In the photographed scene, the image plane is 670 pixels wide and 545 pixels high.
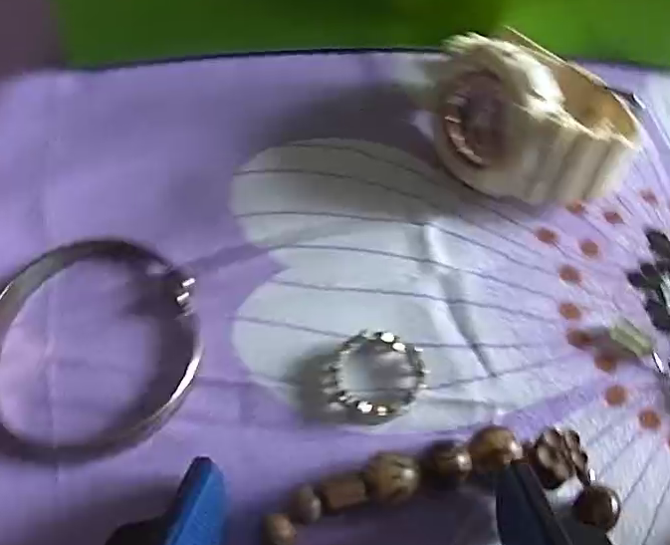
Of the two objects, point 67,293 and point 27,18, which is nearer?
point 67,293

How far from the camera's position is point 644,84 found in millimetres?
220

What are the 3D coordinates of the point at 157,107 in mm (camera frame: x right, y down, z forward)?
(-60, -56, 196)

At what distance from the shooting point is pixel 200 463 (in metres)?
0.116

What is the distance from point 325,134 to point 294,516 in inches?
4.60

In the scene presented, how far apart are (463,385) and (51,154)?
0.479 ft

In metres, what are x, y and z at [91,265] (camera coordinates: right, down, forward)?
(-0.067, -0.003, 0.158)

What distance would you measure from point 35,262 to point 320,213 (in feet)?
0.267

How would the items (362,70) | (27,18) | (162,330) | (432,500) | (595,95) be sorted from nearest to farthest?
(432,500)
(162,330)
(595,95)
(362,70)
(27,18)

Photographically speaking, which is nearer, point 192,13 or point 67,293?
point 67,293

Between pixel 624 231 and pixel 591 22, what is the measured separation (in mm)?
93

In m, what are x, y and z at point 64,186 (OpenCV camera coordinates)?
(-0.083, -0.027, 0.175)

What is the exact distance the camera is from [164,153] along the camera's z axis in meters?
0.183

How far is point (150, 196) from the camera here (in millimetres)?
172

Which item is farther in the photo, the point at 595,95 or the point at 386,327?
the point at 595,95

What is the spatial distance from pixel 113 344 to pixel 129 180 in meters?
0.056

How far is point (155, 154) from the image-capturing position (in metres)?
0.183

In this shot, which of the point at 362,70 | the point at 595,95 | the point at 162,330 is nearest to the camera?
the point at 162,330

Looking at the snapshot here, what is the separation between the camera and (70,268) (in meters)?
0.157

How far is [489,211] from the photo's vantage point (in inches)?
6.80

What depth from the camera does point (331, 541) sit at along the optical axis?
0.119 metres

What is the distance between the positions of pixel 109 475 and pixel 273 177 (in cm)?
9.5

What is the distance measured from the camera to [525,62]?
150mm
